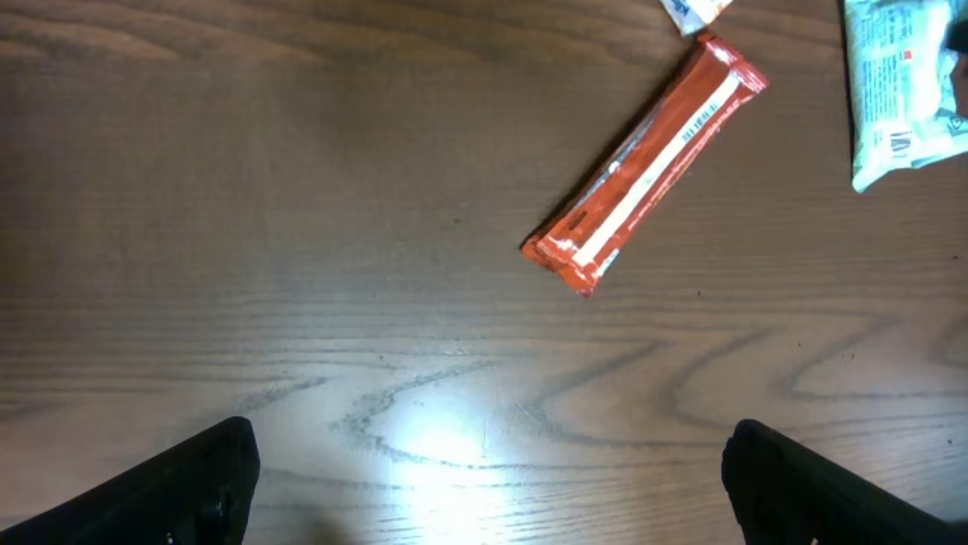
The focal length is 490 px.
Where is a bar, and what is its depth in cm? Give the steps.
Location: (643, 167)
Edge pixels: (552, 271), (737, 53)
Size in the image = sqrt((737 - 552)^2 + (271 - 53)^2) = 286 px
Actual size: about 17.4 cm
Depth = focal length * actual size / size in the image = 490 * 17.4 / 286 = 29.8 cm
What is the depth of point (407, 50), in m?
0.278
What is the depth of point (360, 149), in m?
0.280
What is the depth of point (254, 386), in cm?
28.5
